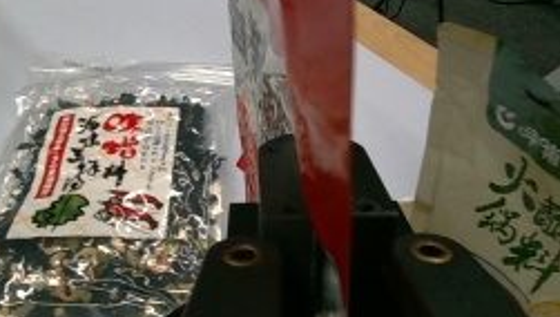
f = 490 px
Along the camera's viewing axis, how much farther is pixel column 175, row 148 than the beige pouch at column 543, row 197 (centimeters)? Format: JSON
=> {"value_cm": 13.6}
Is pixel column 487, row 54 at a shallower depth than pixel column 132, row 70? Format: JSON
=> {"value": true}
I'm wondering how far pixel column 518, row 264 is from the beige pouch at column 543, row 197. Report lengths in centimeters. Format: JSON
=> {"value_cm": 3.9}
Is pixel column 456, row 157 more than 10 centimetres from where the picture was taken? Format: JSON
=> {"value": true}
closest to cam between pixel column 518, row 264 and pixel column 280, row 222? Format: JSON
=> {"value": "pixel column 280, row 222"}
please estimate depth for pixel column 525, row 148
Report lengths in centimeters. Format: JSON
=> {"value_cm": 21.5}
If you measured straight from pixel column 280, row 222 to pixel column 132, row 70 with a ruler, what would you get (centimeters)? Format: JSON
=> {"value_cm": 38.1}
